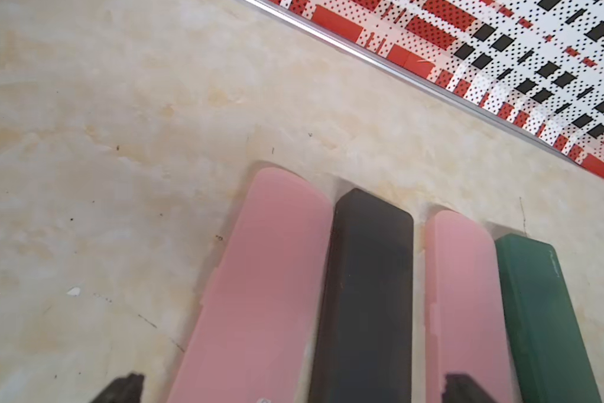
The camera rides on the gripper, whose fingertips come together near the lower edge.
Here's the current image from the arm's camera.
(1) How far is it, along the gripper's heading, from the fingertips to the loose green case @ column 552, row 361? Report lengths in millimetres. Leave out the unit.
Solution: 180
(2) Which direction and how far sideways to align the fingertips with the loose green case @ column 552, row 361? Report lengths in millimetres. Leave out the unit. Count right as positive.
Solution: 232
